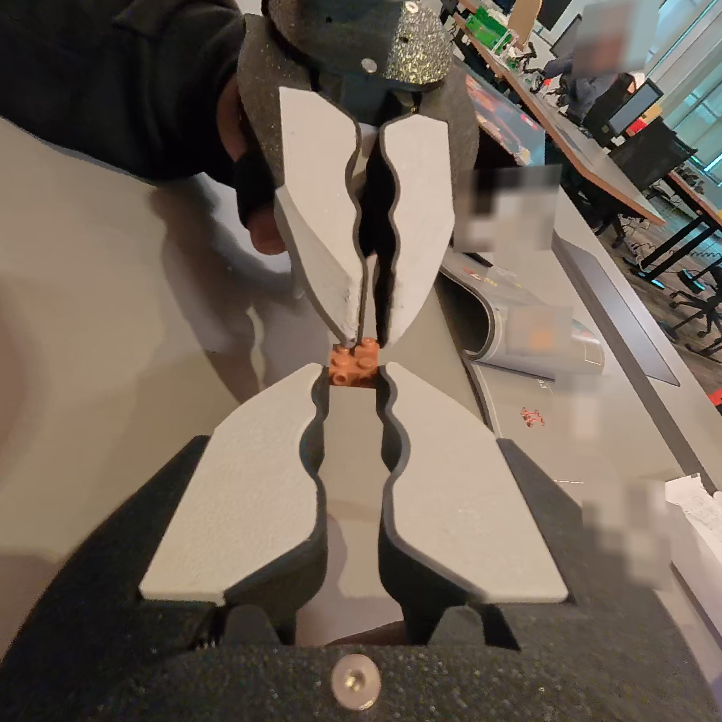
depth at the black sleeve at x=75, y=39: 221 mm
the grey tabletop at x=23, y=332 depth value: 167 mm
depth reading for the surface at x=707, y=445: 445 mm
depth to the orange brick at x=352, y=370: 133 mm
